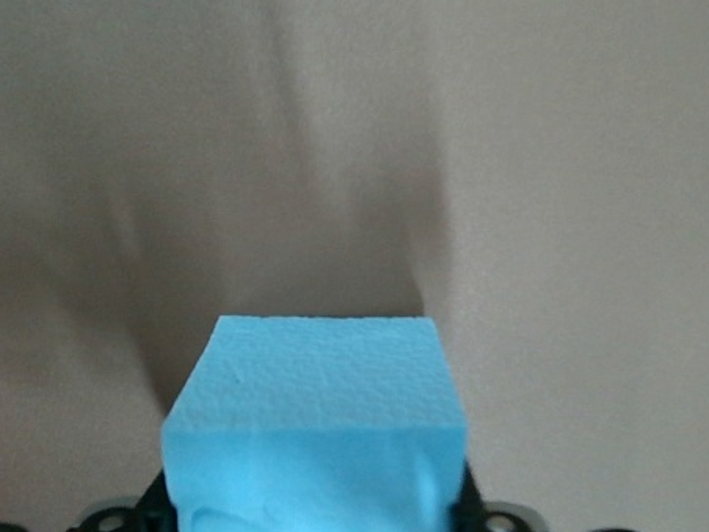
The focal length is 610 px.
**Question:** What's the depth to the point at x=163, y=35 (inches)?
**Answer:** 5.6 in.

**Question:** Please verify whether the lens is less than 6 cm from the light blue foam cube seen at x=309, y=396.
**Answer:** No.

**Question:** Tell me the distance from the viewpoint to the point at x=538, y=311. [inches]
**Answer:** 7.0 in.

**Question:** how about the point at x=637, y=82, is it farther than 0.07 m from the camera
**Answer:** Yes.

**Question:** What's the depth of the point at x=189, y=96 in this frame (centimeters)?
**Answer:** 14.7 cm.

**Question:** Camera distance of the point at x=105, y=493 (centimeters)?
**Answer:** 17.8 cm.

